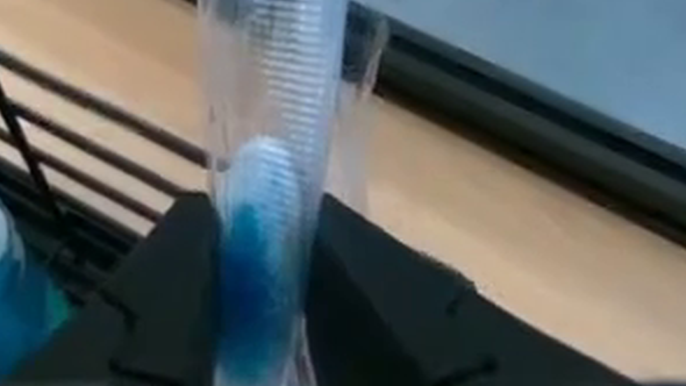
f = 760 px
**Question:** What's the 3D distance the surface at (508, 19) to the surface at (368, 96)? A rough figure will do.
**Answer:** Roughly 1.25 m

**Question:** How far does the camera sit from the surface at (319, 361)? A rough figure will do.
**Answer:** Roughly 0.10 m

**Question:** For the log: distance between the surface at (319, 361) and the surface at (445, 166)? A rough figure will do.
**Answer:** Roughly 0.17 m

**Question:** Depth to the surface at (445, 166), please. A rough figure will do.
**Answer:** Roughly 0.27 m

